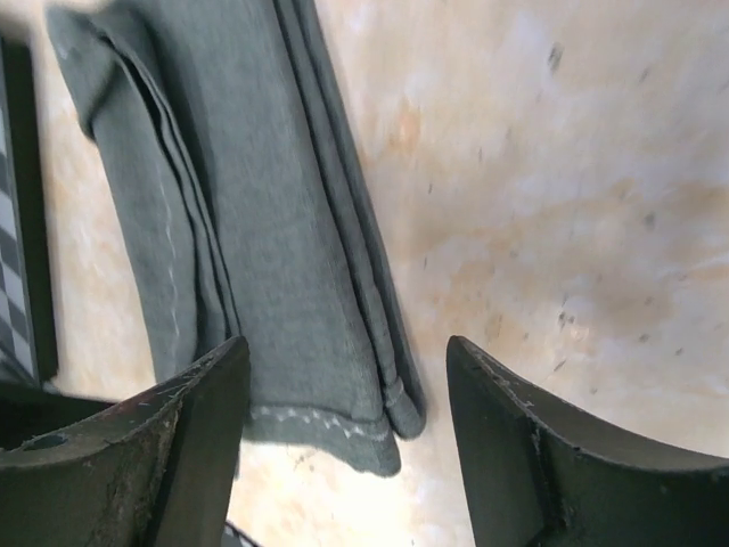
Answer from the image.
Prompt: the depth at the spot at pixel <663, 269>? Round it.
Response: 0.15 m

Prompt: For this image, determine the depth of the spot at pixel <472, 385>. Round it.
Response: 0.12 m

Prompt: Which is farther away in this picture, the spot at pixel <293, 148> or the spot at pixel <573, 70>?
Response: the spot at pixel <293, 148>

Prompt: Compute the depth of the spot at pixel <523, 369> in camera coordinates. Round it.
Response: 0.18 m

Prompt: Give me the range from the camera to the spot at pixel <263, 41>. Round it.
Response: 0.21 m

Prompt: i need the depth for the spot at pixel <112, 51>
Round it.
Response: 0.24 m

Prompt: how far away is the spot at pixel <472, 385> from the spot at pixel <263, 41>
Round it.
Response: 0.17 m

